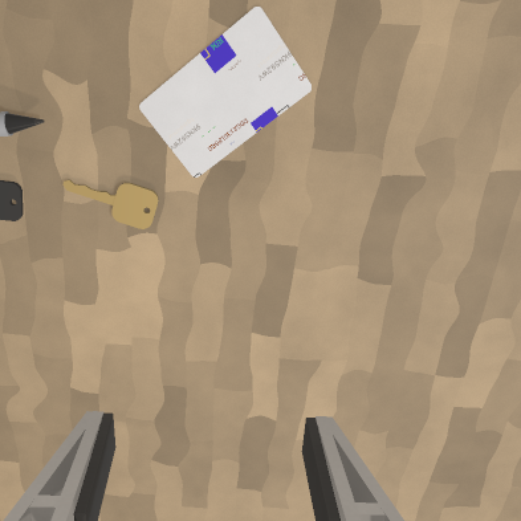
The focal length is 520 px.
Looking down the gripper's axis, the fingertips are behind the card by 0.21 m.
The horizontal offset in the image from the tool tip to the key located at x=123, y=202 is 0.06 m left.
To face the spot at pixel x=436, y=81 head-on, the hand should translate 0.12 m right and 0.06 m up.
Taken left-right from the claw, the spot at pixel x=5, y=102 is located 0.12 m left.
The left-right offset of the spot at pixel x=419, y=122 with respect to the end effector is 0.12 m right.
